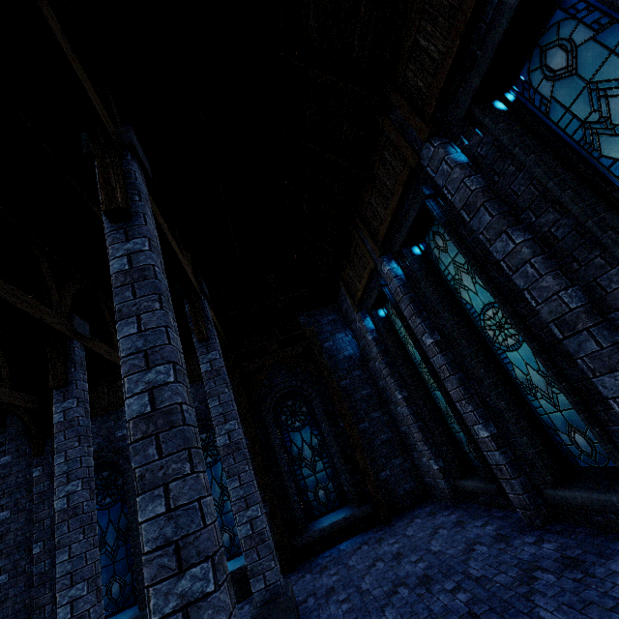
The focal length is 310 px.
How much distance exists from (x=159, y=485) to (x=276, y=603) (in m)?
4.41

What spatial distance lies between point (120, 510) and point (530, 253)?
1187 cm

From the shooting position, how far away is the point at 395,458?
9.72m

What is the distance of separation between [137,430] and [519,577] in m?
5.11

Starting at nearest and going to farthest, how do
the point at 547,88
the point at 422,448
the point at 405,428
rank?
the point at 547,88 → the point at 422,448 → the point at 405,428

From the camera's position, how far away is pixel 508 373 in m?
5.38

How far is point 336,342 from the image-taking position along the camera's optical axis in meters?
11.4

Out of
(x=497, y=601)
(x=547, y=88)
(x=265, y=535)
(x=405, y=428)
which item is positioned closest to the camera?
(x=547, y=88)

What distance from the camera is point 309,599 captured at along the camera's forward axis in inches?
239

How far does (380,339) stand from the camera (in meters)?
9.65

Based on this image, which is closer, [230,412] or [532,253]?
[532,253]

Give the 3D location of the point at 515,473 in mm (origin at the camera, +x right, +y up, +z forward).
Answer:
(3599, -2857, 5395)

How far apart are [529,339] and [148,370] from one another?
15.9 feet

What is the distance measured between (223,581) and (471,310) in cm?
541

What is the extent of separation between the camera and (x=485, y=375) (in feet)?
18.0

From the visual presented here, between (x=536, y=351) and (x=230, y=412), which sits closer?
(x=536, y=351)

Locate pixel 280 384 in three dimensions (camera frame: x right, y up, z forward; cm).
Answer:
(-101, -257, 1061)

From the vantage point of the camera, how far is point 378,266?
7.66 m

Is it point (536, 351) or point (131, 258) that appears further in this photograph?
point (536, 351)

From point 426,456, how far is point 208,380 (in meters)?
6.17

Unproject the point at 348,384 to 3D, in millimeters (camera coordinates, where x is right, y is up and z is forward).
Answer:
(1356, -2594, 10711)

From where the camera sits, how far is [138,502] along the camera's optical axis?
2.49 meters

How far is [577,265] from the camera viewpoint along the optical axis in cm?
354
